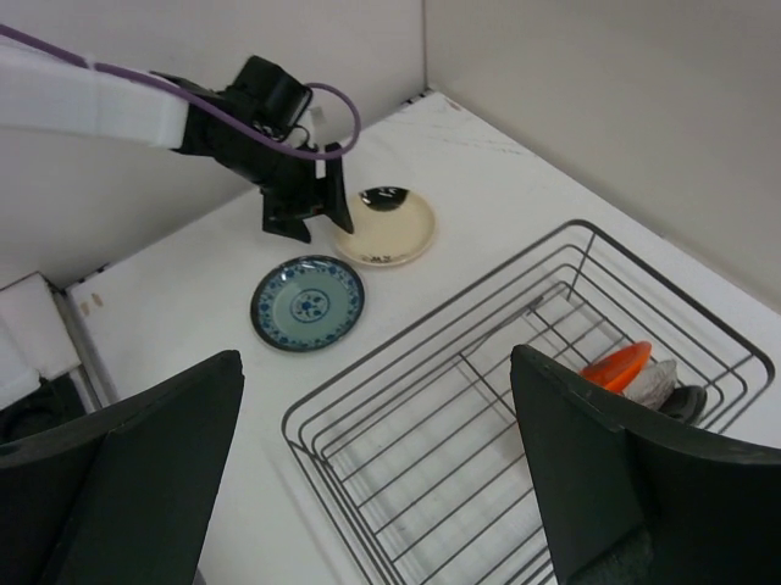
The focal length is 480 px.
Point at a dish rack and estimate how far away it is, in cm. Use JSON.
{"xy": [405, 444], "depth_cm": 53.1}
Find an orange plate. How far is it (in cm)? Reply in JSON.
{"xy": [614, 371], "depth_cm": 43.8}
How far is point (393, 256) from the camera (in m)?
0.674
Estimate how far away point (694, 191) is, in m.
0.601
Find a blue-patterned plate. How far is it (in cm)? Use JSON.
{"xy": [308, 301], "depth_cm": 64.4}
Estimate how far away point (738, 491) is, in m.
0.051
